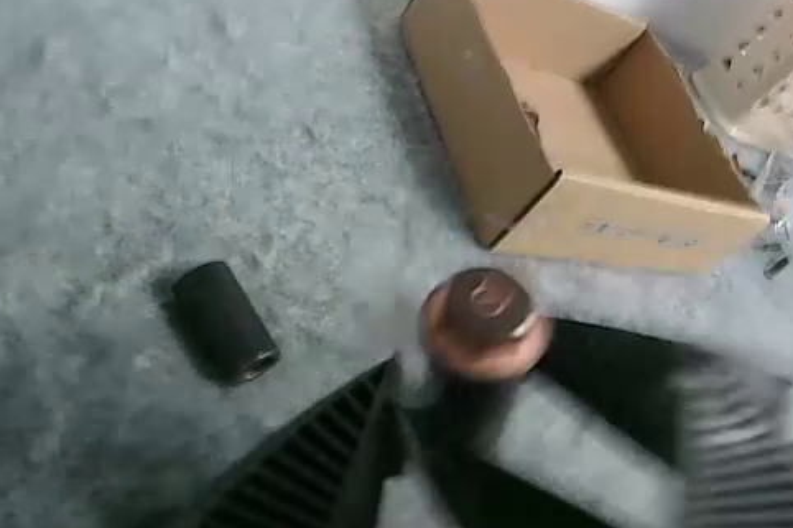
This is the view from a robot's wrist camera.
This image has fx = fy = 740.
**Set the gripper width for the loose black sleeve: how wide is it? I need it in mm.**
22 mm

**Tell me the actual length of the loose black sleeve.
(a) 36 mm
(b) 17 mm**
(a)

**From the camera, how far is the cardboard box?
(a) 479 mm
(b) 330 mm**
(b)

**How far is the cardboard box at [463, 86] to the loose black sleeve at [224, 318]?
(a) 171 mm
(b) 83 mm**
(a)

